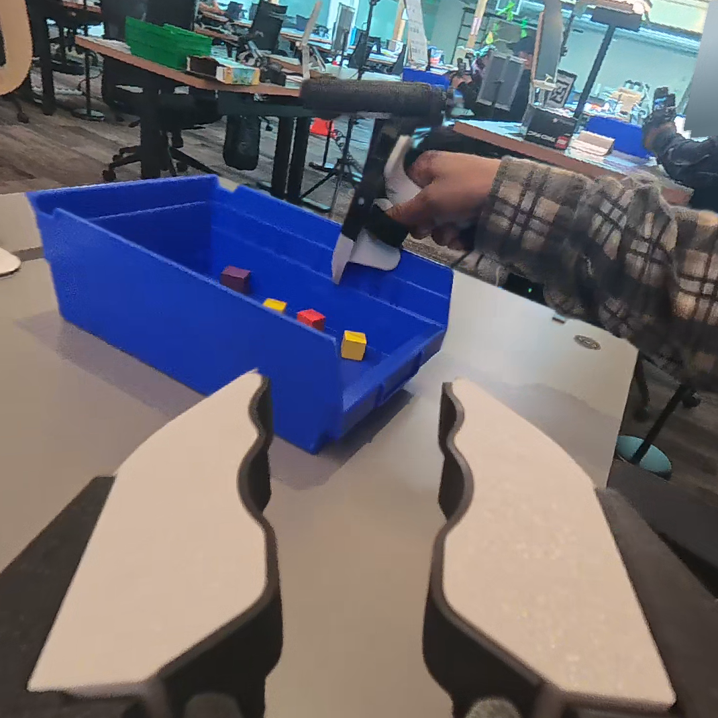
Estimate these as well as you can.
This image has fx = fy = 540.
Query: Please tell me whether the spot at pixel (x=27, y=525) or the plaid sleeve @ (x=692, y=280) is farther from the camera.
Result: The plaid sleeve @ (x=692, y=280) is the farther one.
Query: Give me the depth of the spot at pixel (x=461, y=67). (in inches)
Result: Depth: 190.0 inches.
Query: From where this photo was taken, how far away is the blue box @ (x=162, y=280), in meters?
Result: The blue box @ (x=162, y=280) sits about 0.383 meters away.
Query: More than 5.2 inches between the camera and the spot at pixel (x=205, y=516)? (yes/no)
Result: no
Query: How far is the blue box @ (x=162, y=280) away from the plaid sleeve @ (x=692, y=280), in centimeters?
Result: It's about 39.2 centimeters.
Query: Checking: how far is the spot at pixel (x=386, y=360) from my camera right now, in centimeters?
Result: 43.4 centimeters or so.
